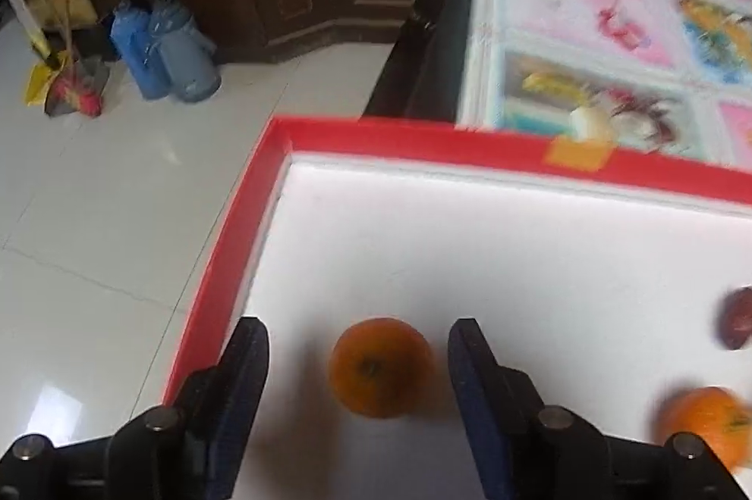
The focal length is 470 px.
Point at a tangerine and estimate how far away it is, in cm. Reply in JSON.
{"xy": [378, 366], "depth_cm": 13.1}
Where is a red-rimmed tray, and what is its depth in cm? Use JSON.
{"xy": [514, 143], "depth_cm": 18.0}
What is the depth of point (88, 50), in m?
1.72
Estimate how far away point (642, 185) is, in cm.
18.1
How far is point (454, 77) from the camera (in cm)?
24.4
